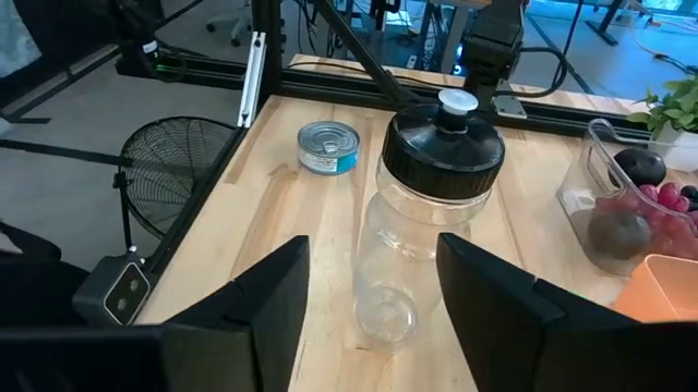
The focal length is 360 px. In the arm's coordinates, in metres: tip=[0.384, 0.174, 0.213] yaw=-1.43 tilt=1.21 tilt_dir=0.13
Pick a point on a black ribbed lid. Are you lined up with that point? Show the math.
Black ribbed lid: pixel (442, 145)
Spot straight below the gripper: below the image
Gap right in the image: about 0.039 m
Gap up in the image: about 0.085 m
Image right, in the arm's axes = (cos(yaw), sin(yaw)) = (cos(-1.43), sin(-1.43)) = (0.140, -0.990)
Image up, in the arm's axes = (-sin(yaw), cos(yaw)) = (0.990, 0.140)
Move = gap right * image right + gap up * image up = 0.039 * (0.140, -0.990) + 0.085 * (0.990, 0.140) = (0.090, -0.027) m
Goal = tip + move = (0.384, 0.174) + (0.090, -0.027) = (0.474, 0.147) m
Length of the move = sqrt(0.090^2 + (-0.027)^2) = 0.094 m
Lined up (within 0.02 m)? 0.094 >= 0.02, so no
